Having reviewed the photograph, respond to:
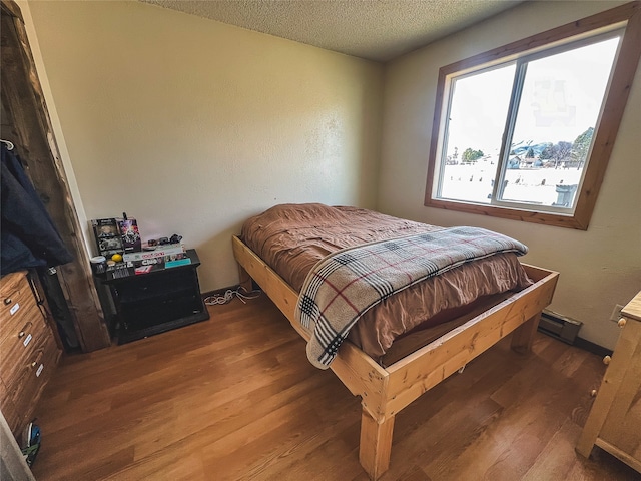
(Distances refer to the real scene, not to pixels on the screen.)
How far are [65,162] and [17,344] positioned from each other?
112 centimetres

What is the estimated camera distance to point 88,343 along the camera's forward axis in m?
1.75

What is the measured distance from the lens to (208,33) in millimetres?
2027

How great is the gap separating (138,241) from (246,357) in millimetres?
1254

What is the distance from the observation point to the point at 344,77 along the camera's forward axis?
2744 millimetres

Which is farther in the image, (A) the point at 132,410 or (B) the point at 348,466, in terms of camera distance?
(A) the point at 132,410

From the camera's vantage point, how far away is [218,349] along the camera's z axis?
180 cm

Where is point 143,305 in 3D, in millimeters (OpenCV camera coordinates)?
(-1348, 493, 1979)

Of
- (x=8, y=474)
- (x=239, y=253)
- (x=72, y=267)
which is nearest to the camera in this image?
(x=8, y=474)

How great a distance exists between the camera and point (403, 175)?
2.96 meters

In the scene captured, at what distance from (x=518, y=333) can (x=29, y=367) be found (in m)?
2.77

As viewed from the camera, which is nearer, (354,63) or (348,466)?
(348,466)

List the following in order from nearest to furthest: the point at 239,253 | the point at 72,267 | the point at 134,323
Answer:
1. the point at 72,267
2. the point at 134,323
3. the point at 239,253

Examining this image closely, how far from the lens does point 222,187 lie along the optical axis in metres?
2.34

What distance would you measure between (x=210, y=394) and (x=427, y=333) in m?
1.21

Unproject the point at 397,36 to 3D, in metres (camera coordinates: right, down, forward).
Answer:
(0.69, -1.83, 2.33)

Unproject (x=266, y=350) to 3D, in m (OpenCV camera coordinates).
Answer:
(-0.37, 0.75, 1.78)

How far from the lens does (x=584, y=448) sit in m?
1.12

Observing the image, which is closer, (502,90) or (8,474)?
(8,474)

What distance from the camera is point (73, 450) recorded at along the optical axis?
3.80ft

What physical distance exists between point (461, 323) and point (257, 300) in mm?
1740

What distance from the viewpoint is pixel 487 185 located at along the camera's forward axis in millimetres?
2312

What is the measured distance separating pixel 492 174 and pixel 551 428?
183cm
